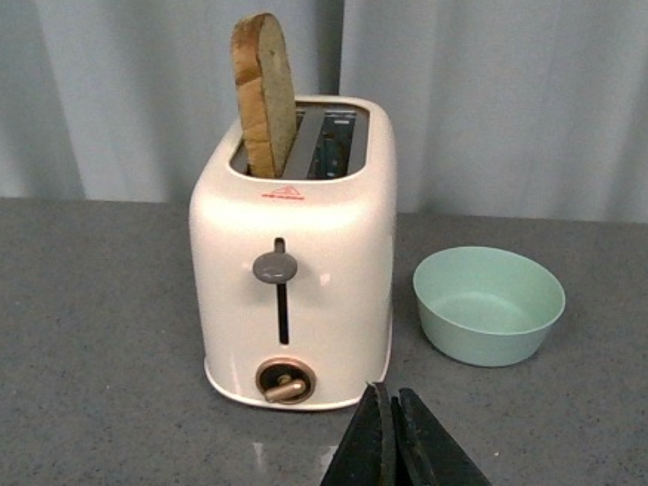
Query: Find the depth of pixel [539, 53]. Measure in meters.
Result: 0.571 m
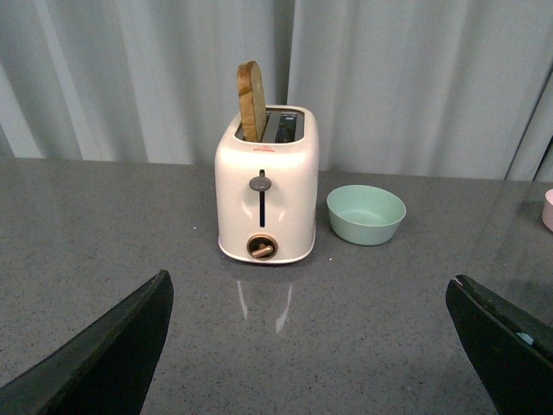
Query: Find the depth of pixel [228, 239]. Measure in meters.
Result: 0.446 m
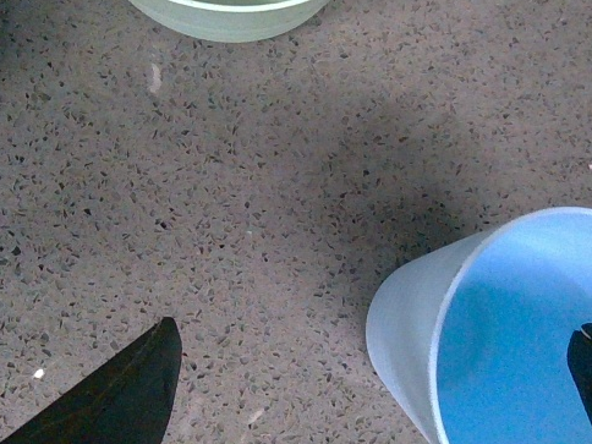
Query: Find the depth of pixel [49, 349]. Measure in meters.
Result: 0.165 m
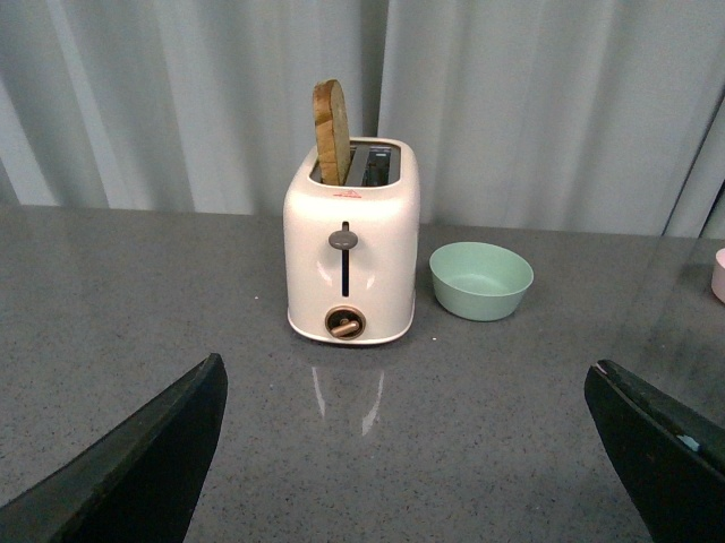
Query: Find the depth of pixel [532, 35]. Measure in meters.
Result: 0.571 m
